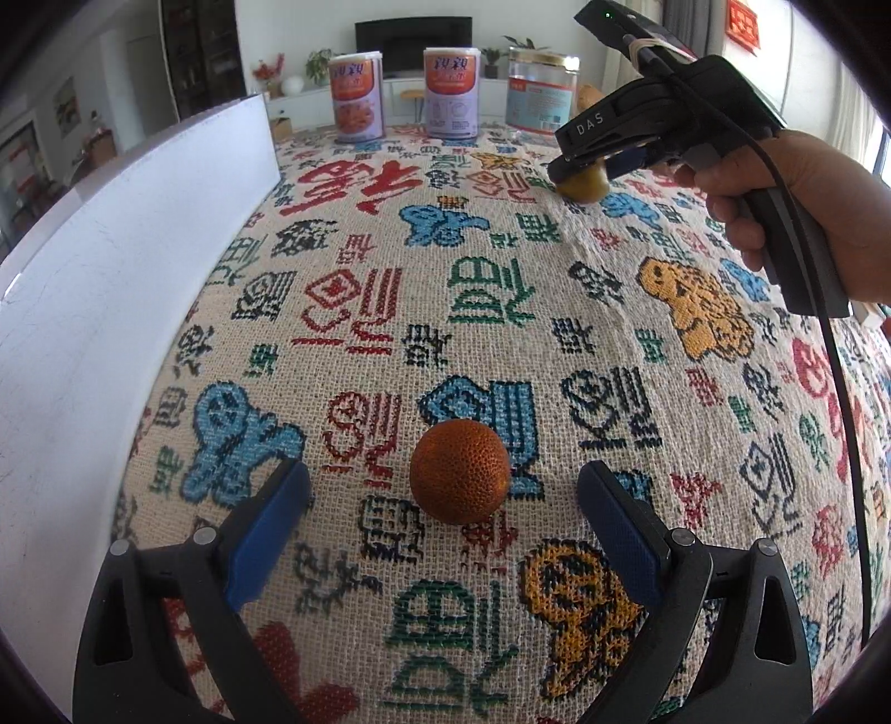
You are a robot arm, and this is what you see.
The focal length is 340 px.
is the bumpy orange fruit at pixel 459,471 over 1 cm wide Yes.
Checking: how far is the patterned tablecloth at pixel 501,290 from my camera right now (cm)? 16.8 cm.
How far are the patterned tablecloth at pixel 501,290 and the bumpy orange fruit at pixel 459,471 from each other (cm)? 10.9 cm.
